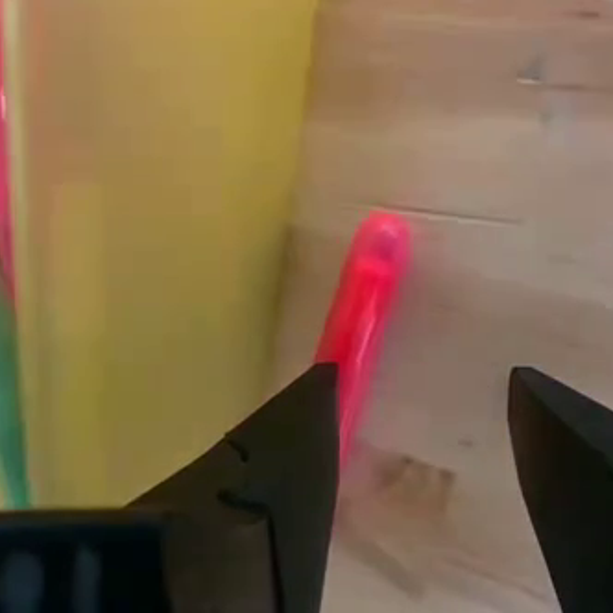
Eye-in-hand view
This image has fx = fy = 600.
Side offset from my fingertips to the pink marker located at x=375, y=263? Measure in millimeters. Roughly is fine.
10 mm to the left
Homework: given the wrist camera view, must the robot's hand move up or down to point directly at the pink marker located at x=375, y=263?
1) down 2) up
2
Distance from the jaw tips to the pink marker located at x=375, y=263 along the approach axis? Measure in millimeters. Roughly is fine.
7 mm
